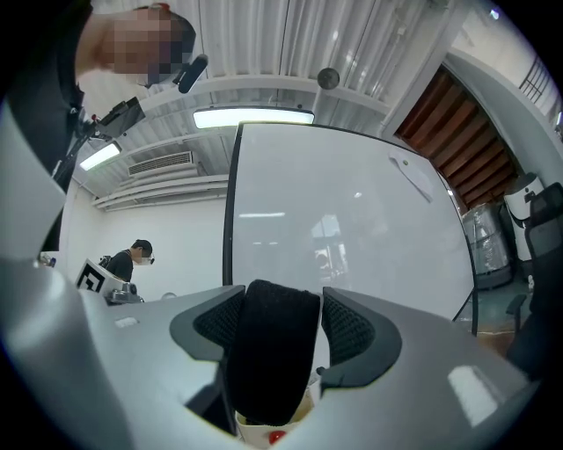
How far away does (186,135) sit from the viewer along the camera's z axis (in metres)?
1.224

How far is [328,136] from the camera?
1.475 ft

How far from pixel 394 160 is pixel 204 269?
97.05 inches

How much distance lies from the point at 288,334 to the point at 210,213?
252.2 cm

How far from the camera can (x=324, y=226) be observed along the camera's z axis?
0.301 m

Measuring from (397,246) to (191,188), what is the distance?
2.506m

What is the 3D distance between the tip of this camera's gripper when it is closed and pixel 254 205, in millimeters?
223

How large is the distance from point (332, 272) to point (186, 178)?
2.354m

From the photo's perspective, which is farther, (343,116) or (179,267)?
(179,267)

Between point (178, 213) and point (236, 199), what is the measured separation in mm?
2617

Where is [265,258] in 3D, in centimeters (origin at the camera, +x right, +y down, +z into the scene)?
(-3.6, 7.1, 25.8)

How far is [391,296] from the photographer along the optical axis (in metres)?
0.250

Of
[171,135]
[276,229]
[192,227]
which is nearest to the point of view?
[276,229]

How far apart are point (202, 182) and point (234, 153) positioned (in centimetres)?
193.2

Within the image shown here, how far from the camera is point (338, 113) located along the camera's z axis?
1.353m

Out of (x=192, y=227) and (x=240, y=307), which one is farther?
(x=192, y=227)

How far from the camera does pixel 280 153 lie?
14.83 inches

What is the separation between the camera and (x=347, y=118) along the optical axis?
140.1 centimetres

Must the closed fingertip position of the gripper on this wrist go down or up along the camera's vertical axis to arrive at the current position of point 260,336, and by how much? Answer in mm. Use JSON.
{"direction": "down", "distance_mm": 31}

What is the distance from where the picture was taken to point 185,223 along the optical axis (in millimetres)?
2077

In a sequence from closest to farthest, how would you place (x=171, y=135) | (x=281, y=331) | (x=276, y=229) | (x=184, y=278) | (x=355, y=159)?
1. (x=281, y=331)
2. (x=276, y=229)
3. (x=355, y=159)
4. (x=171, y=135)
5. (x=184, y=278)

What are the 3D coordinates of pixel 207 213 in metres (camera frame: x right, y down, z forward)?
(-1.375, -0.182, 2.208)

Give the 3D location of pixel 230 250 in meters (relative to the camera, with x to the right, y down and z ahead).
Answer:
(-0.106, 0.055, 0.256)

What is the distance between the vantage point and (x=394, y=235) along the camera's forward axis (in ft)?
1.038

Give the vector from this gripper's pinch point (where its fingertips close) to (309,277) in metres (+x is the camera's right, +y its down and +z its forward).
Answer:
(0.059, 0.056, 0.147)

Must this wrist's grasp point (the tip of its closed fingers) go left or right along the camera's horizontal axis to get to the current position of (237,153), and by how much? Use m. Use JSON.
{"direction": "left", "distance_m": 0.128}

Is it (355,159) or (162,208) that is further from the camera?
(162,208)
